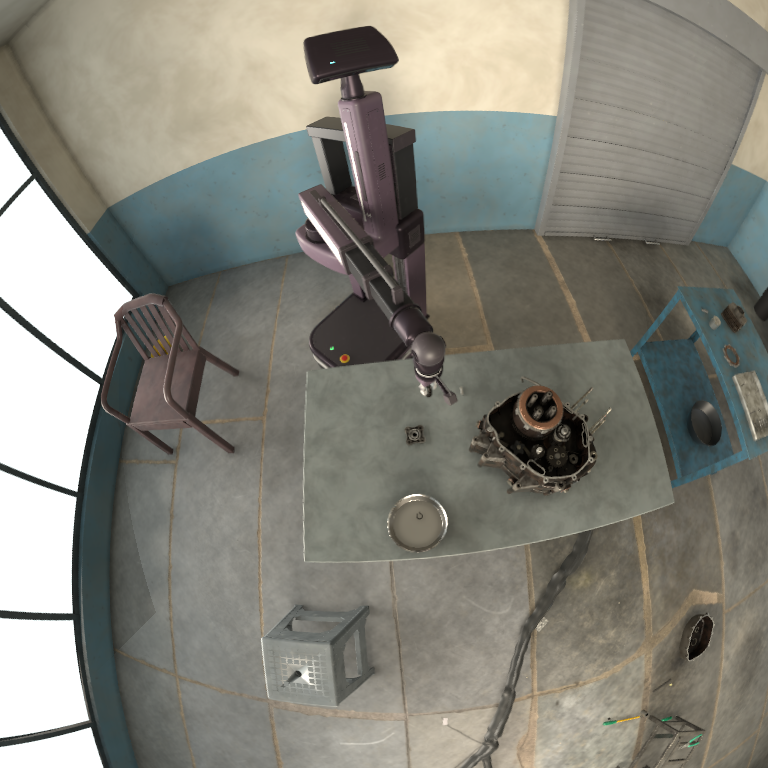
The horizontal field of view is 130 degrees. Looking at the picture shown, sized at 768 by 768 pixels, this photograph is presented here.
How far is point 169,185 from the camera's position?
68.56 inches

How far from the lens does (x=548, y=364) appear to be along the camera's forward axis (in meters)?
0.978

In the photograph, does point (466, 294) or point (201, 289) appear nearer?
point (466, 294)

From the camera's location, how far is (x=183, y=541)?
158.4 centimetres

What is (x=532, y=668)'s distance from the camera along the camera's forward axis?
110.5cm

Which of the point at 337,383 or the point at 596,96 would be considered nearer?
the point at 337,383

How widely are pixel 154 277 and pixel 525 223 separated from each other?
3165 millimetres

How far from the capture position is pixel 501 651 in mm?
1178

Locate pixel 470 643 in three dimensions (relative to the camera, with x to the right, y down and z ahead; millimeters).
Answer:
(406, 1218, 1222)

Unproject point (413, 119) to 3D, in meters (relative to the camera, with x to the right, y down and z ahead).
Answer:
(0.176, -1.579, 1.580)

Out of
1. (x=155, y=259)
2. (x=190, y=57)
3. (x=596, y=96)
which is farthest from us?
(x=155, y=259)

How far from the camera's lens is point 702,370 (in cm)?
143.3

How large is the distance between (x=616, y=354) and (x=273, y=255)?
247.1 centimetres

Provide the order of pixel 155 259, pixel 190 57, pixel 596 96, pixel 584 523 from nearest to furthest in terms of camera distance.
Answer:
pixel 584 523 → pixel 190 57 → pixel 596 96 → pixel 155 259

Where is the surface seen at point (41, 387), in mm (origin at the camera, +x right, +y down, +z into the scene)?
(-2096, 21, 1304)

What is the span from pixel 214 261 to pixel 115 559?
2420mm

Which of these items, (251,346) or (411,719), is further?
(251,346)

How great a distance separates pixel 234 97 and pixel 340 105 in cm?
134.6

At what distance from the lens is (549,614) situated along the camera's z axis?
1.224m

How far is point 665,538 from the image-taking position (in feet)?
4.117

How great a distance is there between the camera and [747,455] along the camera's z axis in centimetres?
77.0

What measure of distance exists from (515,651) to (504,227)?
2.790 m

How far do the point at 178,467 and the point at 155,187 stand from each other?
6.380ft
